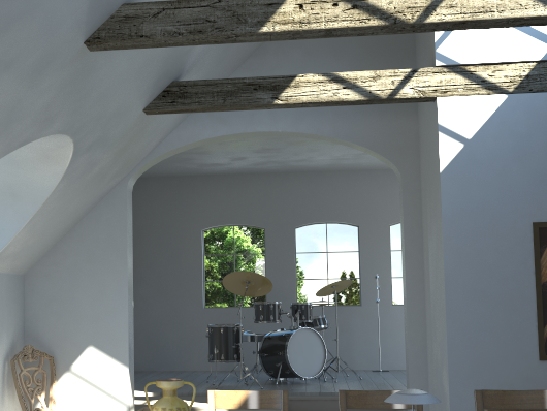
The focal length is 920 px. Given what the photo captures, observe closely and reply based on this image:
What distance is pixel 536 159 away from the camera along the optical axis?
728cm

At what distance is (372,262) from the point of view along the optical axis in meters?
13.7

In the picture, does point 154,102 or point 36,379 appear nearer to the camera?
point 154,102

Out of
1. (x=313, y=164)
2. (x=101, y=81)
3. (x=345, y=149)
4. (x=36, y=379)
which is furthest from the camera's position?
(x=313, y=164)

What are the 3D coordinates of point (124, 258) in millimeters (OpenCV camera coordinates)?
(-1419, 506, 8619)

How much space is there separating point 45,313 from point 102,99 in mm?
2888

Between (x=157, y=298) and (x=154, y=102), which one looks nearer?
(x=154, y=102)

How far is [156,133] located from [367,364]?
644 centimetres

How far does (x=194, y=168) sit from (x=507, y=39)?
653 cm

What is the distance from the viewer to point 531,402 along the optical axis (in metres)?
5.20

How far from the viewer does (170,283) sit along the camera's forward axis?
13.7 meters

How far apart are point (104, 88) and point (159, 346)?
7.85 m

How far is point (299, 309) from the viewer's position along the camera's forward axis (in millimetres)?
11664

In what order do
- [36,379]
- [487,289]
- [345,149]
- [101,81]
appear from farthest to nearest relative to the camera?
[345,149]
[36,379]
[487,289]
[101,81]

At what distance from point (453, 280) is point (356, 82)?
1731 mm

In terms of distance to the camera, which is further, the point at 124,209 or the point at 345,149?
the point at 345,149

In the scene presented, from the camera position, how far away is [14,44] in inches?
190

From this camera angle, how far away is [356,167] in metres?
13.6

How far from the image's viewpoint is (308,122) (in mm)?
8679

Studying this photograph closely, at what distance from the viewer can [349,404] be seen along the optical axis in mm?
5212

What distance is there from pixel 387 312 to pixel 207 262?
275 centimetres

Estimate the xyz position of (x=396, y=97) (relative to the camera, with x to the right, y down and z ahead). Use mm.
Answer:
(965, -851, 7401)

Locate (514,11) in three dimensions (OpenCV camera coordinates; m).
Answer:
(1.36, -1.10, 5.41)
